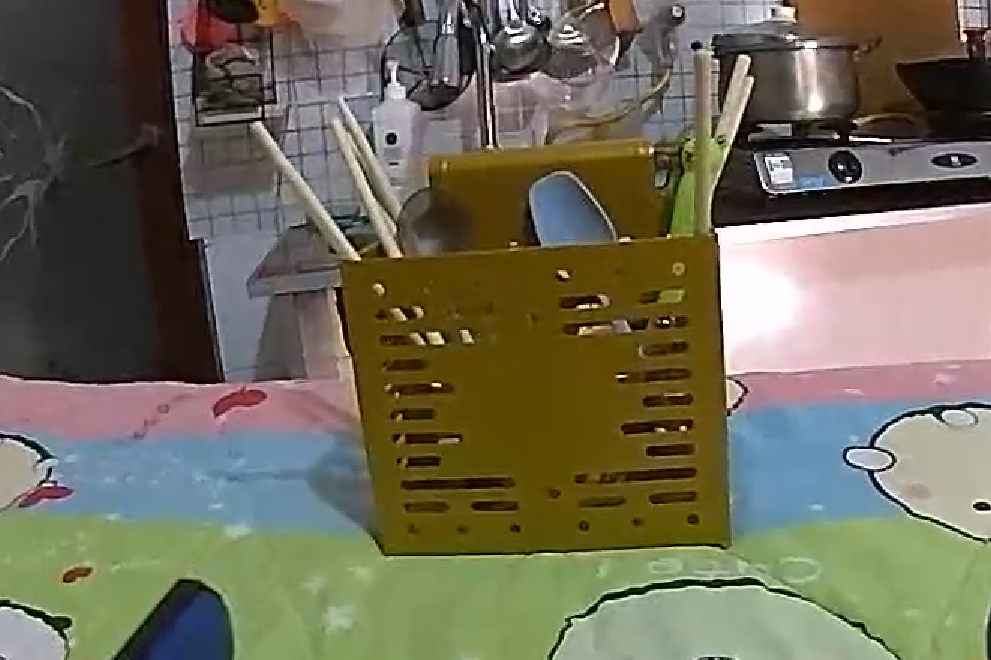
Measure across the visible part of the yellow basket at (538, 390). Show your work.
Physical size ≈ 15.0 cm
Edges: (361, 413), (724, 388)
Size in the image = √((724 - 361)² + (413 - 388)²) = 364 px
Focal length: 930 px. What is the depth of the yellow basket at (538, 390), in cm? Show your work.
Distance from the camera = focal length × physical size / size in the image = 930 × 15.0 / 364 = 38.3 cm
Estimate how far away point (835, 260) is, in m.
1.388
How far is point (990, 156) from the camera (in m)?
1.449
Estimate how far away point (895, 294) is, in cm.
143.6
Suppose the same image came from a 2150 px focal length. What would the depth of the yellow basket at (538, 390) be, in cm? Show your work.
Distance from the camera = focal length × physical size / size in the image = 2150 × 15.0 / 364 = 88.6 cm
